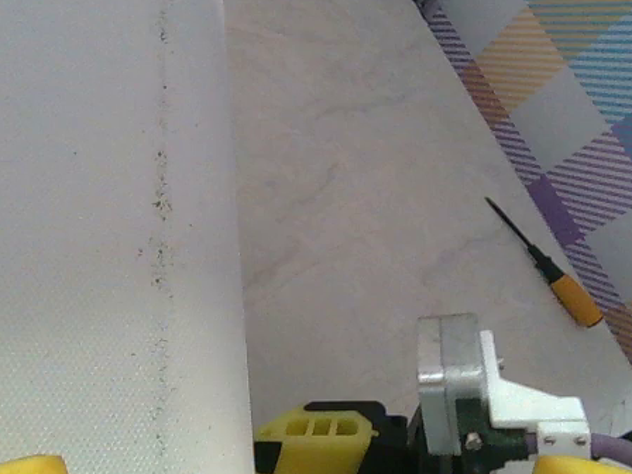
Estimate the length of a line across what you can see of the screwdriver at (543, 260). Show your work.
Physical size ≈ 15.2 cm
Edges: (494, 202), (595, 323)
Apparent size = sqrt((595 - 494)^2 + (323 - 202)^2) = 158 px
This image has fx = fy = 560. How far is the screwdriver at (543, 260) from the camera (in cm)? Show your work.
Depth = focal length * physical size / apparent size = 560 * 15.2 / 158 = 53.9 cm
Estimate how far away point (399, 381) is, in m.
0.416
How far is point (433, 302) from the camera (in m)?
0.467
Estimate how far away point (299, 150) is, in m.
0.472
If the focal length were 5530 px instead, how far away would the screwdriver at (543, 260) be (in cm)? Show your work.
Depth = focal length * physical size / apparent size = 5530 * 15.2 / 158 = 532.0 cm
